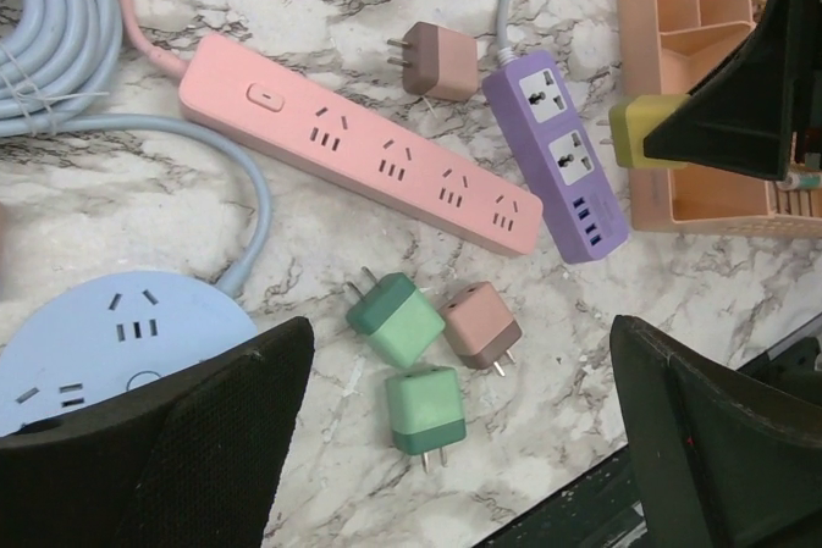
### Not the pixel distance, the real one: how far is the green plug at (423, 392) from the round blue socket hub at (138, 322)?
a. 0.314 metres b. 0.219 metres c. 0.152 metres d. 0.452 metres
c.

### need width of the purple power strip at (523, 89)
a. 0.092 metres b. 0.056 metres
b.

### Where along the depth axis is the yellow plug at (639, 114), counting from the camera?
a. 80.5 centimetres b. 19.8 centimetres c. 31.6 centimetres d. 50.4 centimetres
c.

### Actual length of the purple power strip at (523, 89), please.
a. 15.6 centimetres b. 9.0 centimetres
a.

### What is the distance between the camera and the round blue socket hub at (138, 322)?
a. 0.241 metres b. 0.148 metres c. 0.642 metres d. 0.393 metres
a.

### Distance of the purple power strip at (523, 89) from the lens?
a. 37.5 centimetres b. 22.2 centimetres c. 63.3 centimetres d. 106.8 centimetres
a.

